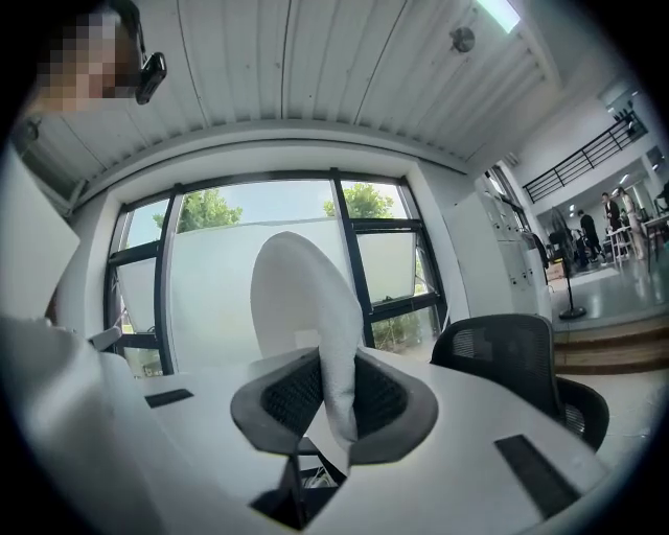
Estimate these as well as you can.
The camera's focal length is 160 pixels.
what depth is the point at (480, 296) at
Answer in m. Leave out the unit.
1.04
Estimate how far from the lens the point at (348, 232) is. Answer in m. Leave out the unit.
1.36
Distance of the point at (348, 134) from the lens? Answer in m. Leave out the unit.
1.22
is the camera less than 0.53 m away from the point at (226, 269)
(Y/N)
N
